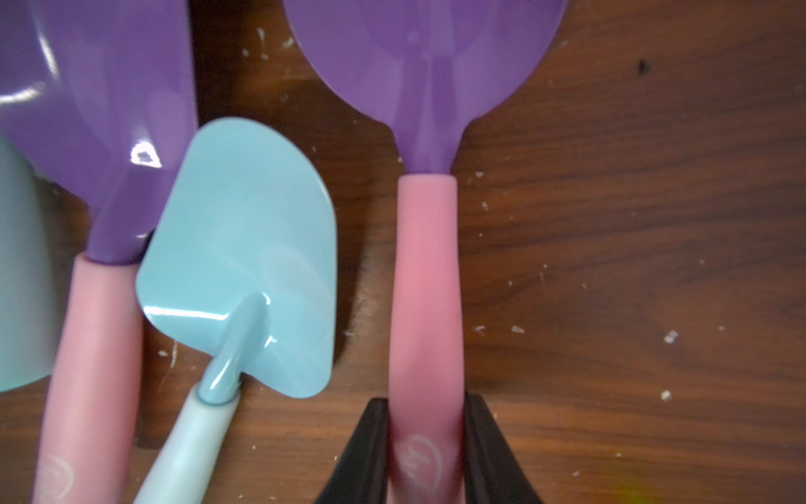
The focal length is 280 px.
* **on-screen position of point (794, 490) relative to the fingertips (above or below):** below
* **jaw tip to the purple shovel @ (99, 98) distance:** 139 mm
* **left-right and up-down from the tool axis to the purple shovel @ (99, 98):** left 102 mm, up 88 mm
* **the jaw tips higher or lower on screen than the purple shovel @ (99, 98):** lower
